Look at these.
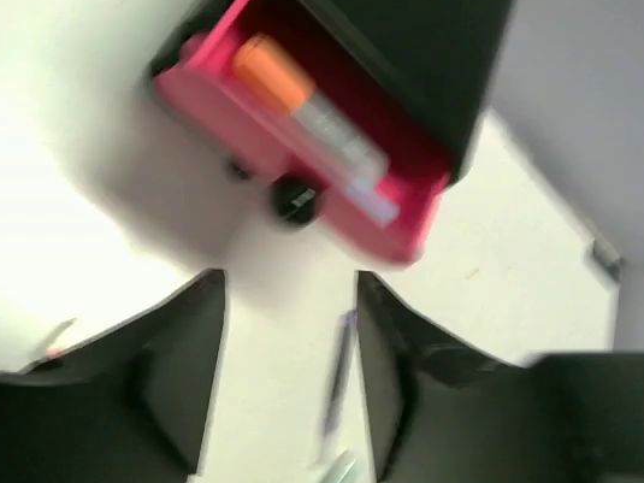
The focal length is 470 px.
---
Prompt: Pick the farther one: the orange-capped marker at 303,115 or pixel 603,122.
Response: Pixel 603,122 is the more distant one.

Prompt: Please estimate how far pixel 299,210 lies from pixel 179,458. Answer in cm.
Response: 16.7 cm or so.

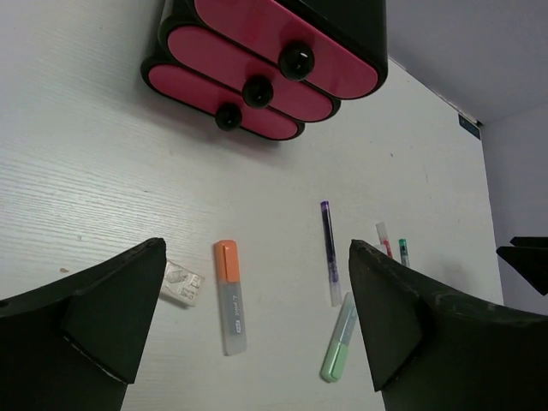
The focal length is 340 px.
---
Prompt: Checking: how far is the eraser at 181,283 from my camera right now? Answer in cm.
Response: 32.2 cm.

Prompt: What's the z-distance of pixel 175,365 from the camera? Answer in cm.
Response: It's 31.8 cm away.

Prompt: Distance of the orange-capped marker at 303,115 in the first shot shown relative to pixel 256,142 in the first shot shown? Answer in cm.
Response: About 3.8 cm apart.

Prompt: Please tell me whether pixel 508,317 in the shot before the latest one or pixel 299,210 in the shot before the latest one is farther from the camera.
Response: That's pixel 508,317 in the shot before the latest one.

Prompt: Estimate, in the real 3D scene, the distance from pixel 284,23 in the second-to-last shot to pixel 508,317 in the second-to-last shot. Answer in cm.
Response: Estimated: 51.5 cm.

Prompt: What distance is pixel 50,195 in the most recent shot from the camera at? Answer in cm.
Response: Looks like 28.8 cm.

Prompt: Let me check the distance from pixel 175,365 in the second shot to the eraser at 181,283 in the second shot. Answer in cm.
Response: Roughly 7.7 cm in a straight line.

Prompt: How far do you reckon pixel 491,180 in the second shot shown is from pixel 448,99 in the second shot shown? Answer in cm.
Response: Around 24.0 cm.

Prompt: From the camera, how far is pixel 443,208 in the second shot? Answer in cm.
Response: Somewhere near 67.2 cm.

